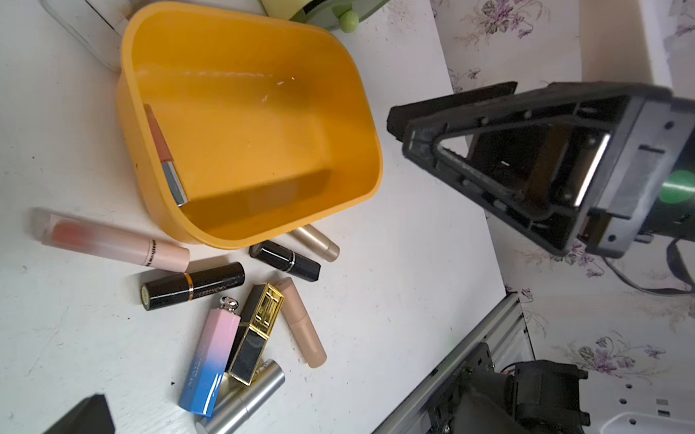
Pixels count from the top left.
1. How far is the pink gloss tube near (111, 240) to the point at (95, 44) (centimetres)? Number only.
13
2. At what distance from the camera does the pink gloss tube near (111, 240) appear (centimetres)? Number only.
21
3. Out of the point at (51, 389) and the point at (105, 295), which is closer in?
point at (51, 389)
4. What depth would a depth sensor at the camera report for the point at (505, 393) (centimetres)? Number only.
49
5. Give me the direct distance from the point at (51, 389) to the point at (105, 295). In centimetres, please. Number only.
6
